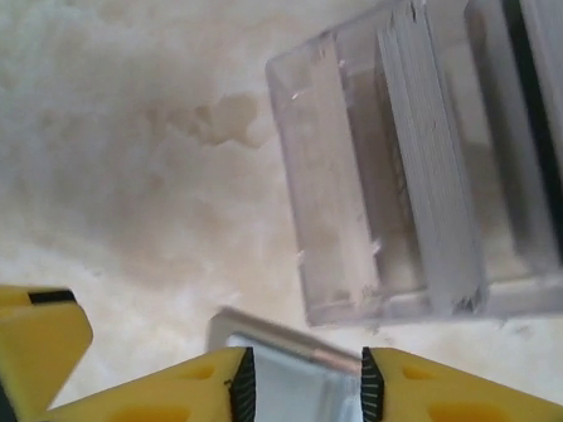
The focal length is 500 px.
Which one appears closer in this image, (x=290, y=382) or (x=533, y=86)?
(x=533, y=86)

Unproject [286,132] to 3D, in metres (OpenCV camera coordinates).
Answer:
(0.003, -0.038, 0.239)

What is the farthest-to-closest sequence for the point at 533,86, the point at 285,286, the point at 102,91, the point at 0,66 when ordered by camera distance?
the point at 0,66 > the point at 102,91 > the point at 285,286 > the point at 533,86

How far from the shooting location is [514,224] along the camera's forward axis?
0.187 metres

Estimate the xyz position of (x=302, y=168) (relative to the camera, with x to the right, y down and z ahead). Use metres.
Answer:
(0.010, -0.020, 0.234)

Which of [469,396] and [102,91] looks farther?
[102,91]

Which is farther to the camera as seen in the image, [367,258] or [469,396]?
[367,258]

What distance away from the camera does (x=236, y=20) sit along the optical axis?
25.4 cm

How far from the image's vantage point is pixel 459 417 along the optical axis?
72 mm

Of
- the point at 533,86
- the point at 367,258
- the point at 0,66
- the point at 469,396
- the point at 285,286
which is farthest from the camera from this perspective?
the point at 0,66

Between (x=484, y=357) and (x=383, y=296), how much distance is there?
0.215ft

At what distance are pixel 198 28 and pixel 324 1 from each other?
7.6 centimetres

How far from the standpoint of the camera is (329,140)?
0.165 m

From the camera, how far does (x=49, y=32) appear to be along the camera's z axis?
0.332 m

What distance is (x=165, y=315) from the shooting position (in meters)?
0.279

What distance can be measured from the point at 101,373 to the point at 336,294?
0.165m

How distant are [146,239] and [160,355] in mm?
64

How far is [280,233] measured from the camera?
0.241m

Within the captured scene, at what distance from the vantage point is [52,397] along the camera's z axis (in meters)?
0.157

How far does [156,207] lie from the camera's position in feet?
0.925

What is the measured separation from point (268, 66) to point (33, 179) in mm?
194

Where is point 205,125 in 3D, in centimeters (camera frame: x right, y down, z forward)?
(-4.0, -4.6, 26.4)

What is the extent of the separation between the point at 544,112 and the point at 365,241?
0.065 metres
